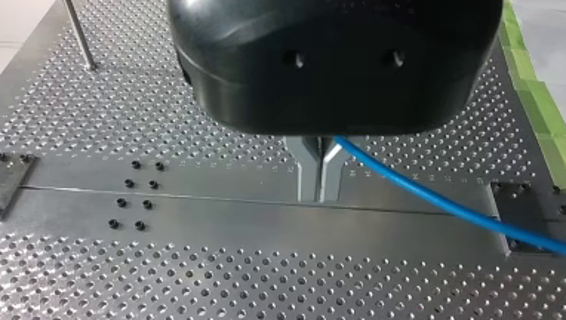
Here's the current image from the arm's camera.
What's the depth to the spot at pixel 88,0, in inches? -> About 33.1 inches
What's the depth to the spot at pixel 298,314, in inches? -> About 17.8 inches
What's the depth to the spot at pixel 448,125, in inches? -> About 25.1 inches
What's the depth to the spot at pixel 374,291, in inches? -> About 18.5 inches
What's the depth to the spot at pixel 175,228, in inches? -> About 20.3 inches
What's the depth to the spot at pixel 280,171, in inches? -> About 22.7 inches
